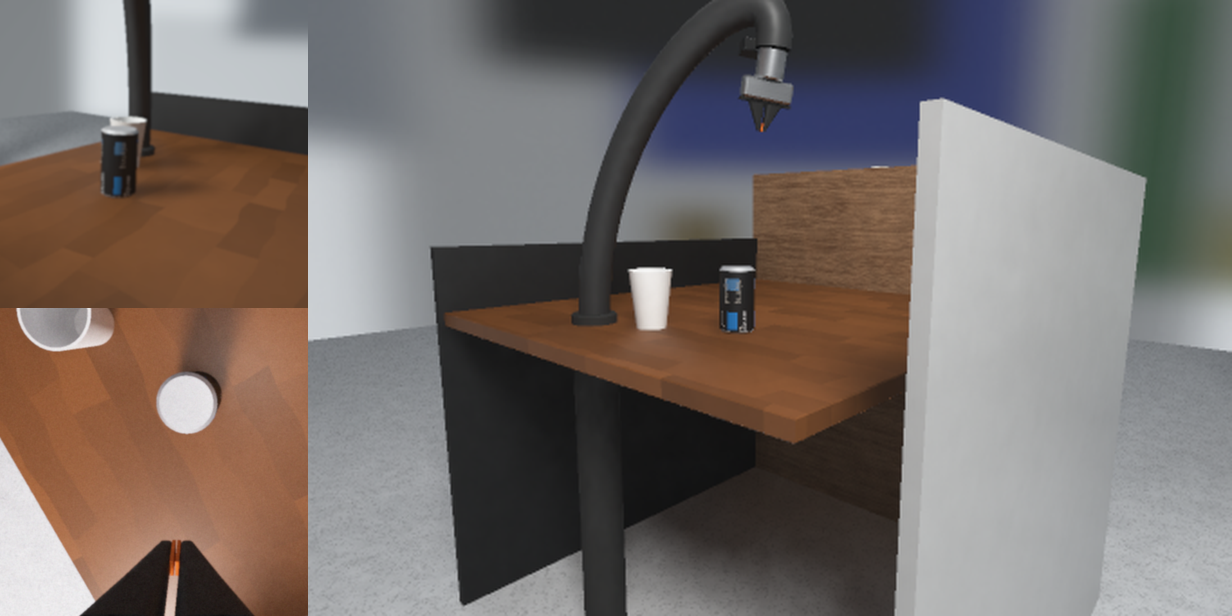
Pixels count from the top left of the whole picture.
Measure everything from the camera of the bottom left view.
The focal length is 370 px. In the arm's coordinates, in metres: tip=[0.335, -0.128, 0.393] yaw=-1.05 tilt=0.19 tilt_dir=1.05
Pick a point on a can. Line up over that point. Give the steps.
Can: at (189, 401)
Going straight down, the gripper lands at: (219, 423)
Error right in the image ≈ -0.027 m
Error up in the image ≈ 0.041 m
Image right, in the arm's axes = (cos(yaw), sin(yaw)) = (cos(-1.05), sin(-1.05)) = (0.498, -0.867)
Image up, in the arm's axes = (-sin(yaw), cos(yaw)) = (0.867, 0.498)
Move = error right * image right + error up * image up = -0.027 * (0.498, -0.867) + 0.041 * (0.867, 0.498) = (0.022, 0.044) m
New position = tip + move = (0.335, -0.128) + (0.022, 0.044) = (0.357, -0.084) m
Distance to move = sqrt(0.022^2 + 0.044^2) = 0.049 m
Lined up to begin with (within 0.02 m)? 0.049 >= 0.02, so no
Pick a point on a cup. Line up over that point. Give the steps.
Cup: at (62, 313)
Going straight down, the gripper lands at: (219, 423)
Error right in the image ≈ -0.204 m
Error up in the image ≈ 0.141 m
Image right, in the arm's axes = (cos(yaw), sin(yaw)) = (cos(-1.05), sin(-1.05)) = (0.498, -0.867)
Image up, in the arm's axes = (-sin(yaw), cos(yaw)) = (0.867, 0.498)
Move = error right * image right + error up * image up = -0.204 * (0.498, -0.867) + 0.141 * (0.867, 0.498) = (0.021, 0.247) m
New position = tip + move = (0.335, -0.128) + (0.021, 0.247) = (0.356, 0.119) m
Distance to move = sqrt(0.021^2 + 0.247^2) = 0.248 m
Lined up to begin with (within 0.02 m)? 0.248 >= 0.02, so no
